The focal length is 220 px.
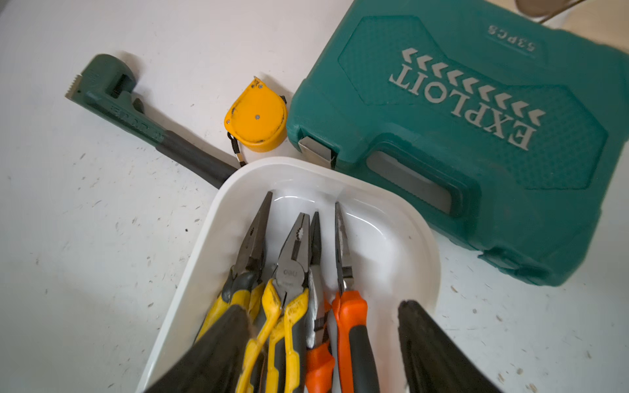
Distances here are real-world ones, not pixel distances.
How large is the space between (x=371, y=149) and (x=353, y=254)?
0.092 meters

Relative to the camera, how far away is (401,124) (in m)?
0.177

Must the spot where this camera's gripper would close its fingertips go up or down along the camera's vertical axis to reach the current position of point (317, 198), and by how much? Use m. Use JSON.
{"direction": "up", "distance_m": 0.045}

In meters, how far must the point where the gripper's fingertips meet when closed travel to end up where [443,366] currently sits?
0.050

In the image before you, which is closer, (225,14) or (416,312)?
(416,312)

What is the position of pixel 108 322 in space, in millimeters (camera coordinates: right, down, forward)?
(-198, 115, 207)

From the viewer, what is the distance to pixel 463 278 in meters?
0.204

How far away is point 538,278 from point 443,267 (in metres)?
0.063

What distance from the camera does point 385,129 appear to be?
0.178 meters

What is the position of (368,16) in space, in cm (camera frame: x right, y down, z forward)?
(4.4, -14.6, 19.6)

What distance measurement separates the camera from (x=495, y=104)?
0.582ft

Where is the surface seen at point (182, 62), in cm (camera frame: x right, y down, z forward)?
(-15.9, -14.2, 25.8)

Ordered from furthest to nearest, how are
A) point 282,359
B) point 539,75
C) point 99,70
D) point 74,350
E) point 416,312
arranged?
point 99,70 → point 74,350 → point 539,75 → point 282,359 → point 416,312

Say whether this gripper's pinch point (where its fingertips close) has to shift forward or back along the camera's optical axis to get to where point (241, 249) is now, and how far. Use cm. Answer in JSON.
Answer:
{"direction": "forward", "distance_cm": 9.4}

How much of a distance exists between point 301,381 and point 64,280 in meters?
0.249

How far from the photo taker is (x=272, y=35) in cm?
26.0

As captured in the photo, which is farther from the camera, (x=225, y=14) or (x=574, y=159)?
(x=225, y=14)

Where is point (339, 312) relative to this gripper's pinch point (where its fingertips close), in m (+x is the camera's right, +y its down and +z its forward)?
(0.016, 0.038, 0.079)

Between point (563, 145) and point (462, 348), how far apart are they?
0.175m

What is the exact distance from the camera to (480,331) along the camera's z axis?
196 mm

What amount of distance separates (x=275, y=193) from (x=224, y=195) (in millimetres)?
60

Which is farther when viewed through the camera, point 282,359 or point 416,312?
point 282,359

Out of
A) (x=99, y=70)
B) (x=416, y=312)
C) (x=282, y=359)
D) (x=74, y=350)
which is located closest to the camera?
(x=416, y=312)

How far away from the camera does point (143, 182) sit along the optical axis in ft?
0.759

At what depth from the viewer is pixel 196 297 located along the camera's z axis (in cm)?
16.7

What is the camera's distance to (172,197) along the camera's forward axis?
0.745 feet

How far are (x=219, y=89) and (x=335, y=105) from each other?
0.490ft
